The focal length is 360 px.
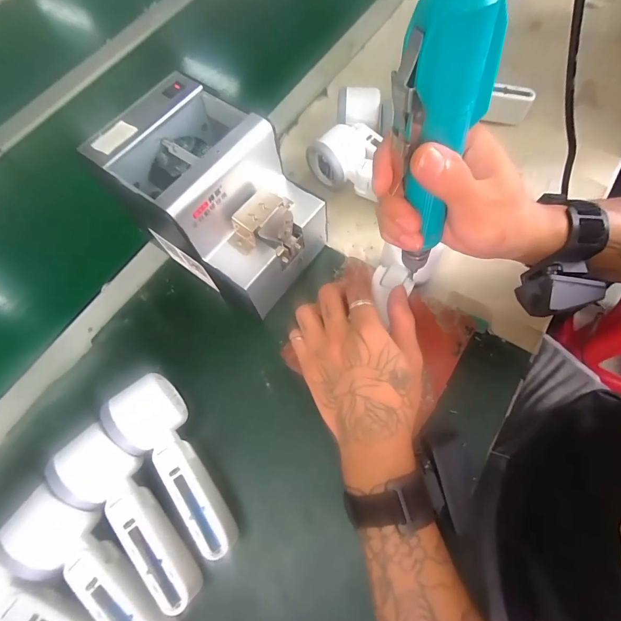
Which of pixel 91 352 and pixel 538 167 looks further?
pixel 538 167

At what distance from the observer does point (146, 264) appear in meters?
0.43

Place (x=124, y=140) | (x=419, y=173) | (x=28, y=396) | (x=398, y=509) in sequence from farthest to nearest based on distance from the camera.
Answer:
1. (x=28, y=396)
2. (x=124, y=140)
3. (x=398, y=509)
4. (x=419, y=173)

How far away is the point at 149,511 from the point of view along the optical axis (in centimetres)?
31.2

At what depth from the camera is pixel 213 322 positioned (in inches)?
16.47

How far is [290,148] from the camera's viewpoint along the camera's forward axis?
1.613 feet

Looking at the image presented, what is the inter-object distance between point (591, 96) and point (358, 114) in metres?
0.32

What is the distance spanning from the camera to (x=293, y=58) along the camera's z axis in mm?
1313

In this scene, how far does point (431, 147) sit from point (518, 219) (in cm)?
9.5

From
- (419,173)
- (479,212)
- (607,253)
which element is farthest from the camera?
(607,253)

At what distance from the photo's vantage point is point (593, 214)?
26.0 centimetres

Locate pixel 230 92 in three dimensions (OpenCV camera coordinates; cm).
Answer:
(-28.1, -77.4, 129.3)

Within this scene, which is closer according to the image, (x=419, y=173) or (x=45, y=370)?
(x=419, y=173)

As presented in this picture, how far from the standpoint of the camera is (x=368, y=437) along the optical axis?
27.1 cm

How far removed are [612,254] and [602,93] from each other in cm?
35.3

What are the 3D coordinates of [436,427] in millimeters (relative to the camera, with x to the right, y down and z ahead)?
(123, 114, 344)

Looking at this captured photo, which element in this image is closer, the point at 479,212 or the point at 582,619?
the point at 479,212

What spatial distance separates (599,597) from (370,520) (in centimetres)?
23.6

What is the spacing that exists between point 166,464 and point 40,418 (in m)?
0.15

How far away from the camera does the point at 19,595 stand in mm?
283

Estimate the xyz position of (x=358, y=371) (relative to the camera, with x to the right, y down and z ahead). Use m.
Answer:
(0.038, 0.047, 0.277)

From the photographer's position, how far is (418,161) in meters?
0.19

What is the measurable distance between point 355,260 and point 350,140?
16.0 centimetres
